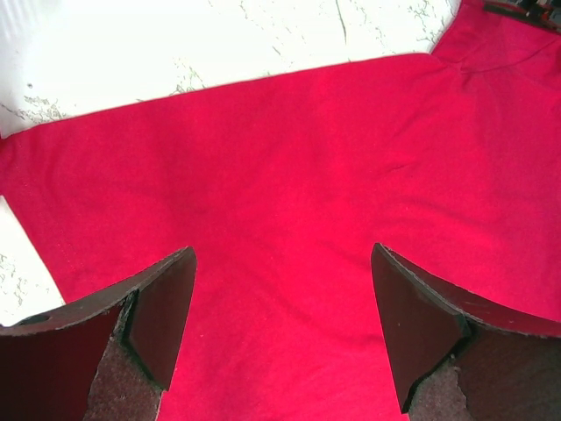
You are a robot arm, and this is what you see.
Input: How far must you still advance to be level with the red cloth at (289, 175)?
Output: 0.143 m.
